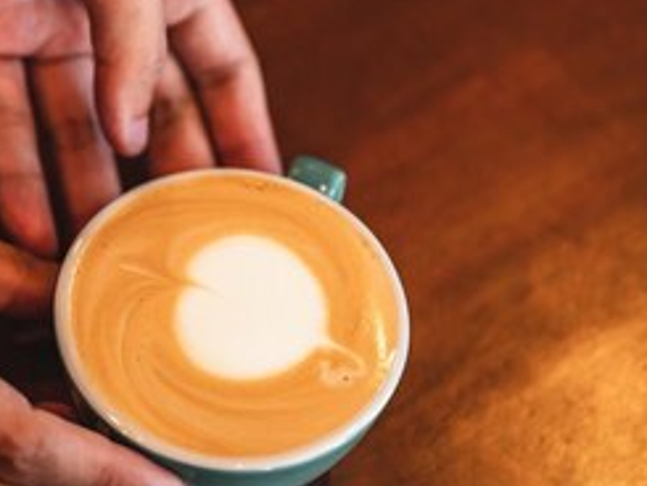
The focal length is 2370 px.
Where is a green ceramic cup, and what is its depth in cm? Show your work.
Location: (231, 468)
Edge pixels: (143, 452), (386, 254)
Size in pixels = sqrt((386 - 143)^2 + (452 - 254)^2) = 313 px
Physical size: about 8.3 cm
Depth = focal length * physical size / size in pixels = 2370 * 8.3 / 313 = 62.8 cm
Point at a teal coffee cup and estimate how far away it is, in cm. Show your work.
Location: (223, 400)
Edge pixels: (56, 307), (405, 352)
Size in pixels = sqrt((405 - 56)^2 + (352 - 307)^2) = 352 px
Physical size: about 9.7 cm
Depth = focal length * physical size / size in pixels = 2370 * 9.7 / 352 = 65.3 cm
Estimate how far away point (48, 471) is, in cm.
61.7
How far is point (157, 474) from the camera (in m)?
0.62
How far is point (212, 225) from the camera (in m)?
0.69
